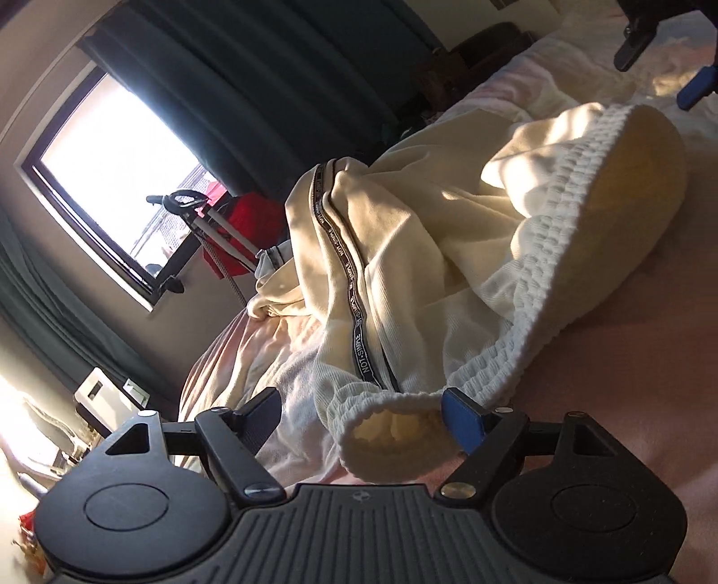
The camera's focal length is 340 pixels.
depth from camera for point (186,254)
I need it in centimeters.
164.0
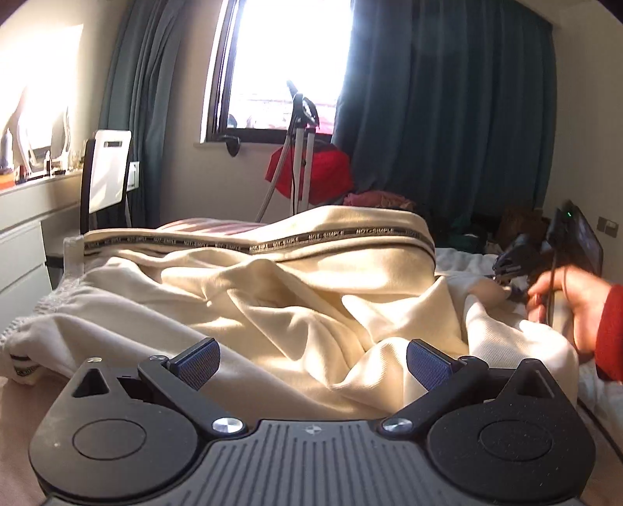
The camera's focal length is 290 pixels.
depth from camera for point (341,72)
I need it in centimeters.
149.8
